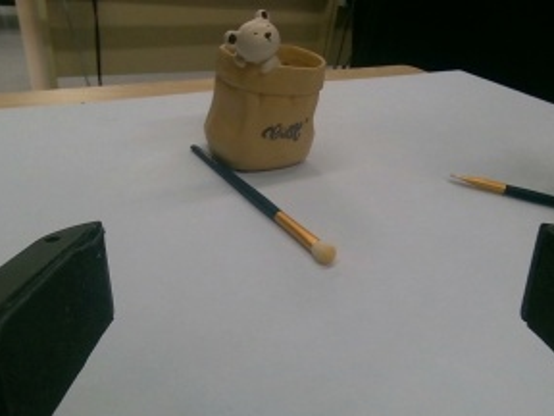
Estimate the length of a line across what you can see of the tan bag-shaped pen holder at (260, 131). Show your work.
True span ~ 7.2 cm
Edges: (213, 98), (312, 116)
Span in pixels = sqrt((312 - 213)**2 + (116 - 98)**2) = 101 px
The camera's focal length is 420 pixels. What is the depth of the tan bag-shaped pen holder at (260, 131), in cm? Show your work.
Distance from the camera = focal length * true span / span in pixels = 420 * 7.2 / 101 = 29.9 cm
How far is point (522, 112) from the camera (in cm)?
53.2
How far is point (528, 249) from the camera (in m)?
0.28
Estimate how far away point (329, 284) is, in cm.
22.2
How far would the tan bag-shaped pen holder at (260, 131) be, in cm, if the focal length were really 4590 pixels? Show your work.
Distance from the camera = focal length * true span / span in pixels = 4590 * 7.2 / 101 = 327.2 cm
